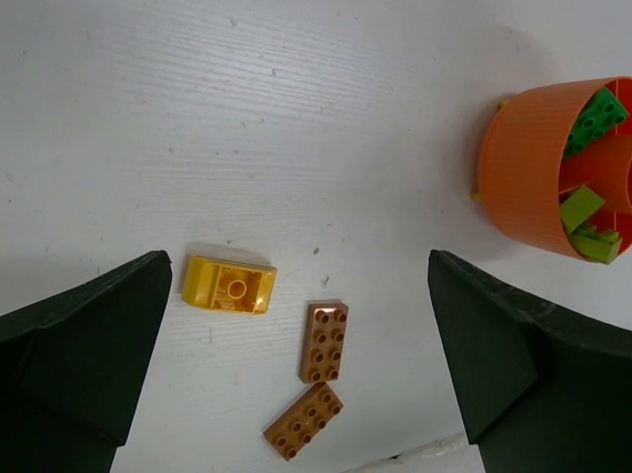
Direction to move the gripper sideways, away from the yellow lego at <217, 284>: right.
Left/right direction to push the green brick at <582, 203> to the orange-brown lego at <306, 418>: left.
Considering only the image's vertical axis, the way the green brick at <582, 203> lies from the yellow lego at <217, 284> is up.
